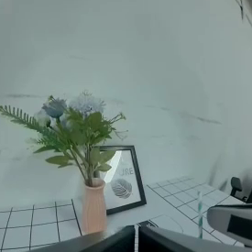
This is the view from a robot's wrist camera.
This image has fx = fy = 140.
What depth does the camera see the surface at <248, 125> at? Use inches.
43.5
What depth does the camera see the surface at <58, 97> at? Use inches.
14.7
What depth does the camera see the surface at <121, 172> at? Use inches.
16.6
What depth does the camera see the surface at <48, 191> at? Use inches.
14.5
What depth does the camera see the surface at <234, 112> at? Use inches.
34.9
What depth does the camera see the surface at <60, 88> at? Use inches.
14.8
